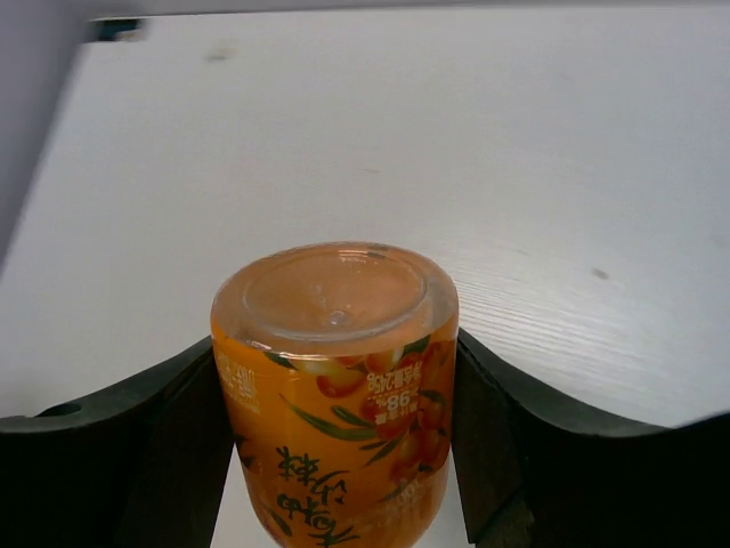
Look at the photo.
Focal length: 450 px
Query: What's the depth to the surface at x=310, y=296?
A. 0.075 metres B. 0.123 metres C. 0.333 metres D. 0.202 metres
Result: B.
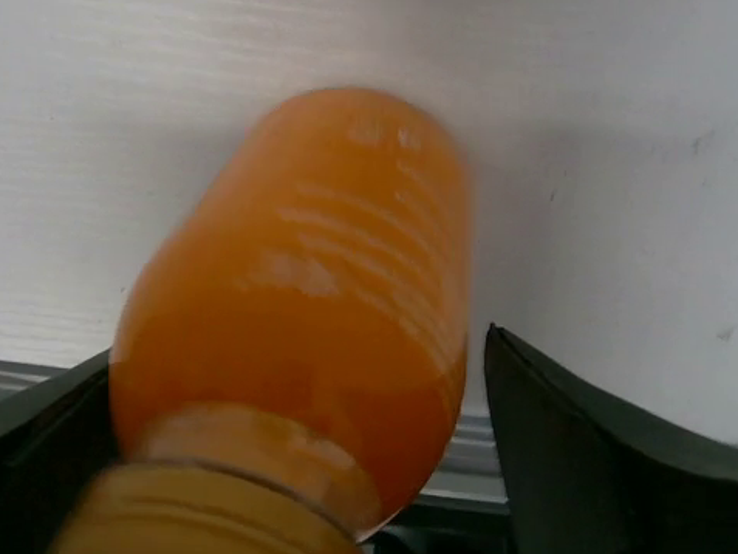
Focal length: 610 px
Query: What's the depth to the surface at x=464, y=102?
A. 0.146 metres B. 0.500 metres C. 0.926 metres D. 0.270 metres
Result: A.
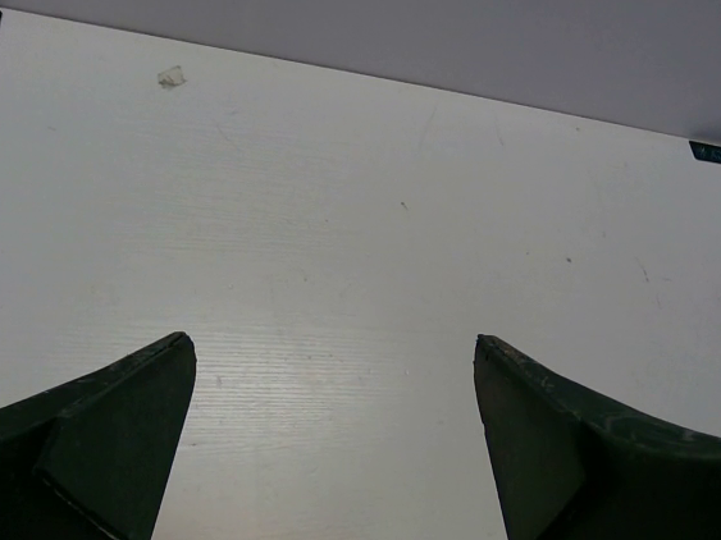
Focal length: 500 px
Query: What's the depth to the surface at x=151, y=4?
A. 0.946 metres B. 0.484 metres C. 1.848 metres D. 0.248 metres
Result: B.
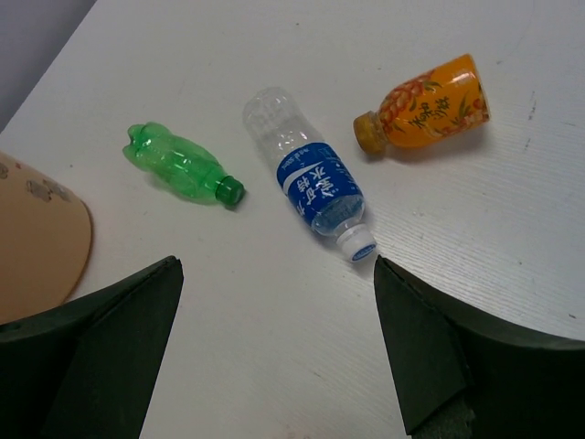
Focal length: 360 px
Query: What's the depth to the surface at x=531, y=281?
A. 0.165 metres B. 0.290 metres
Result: B.
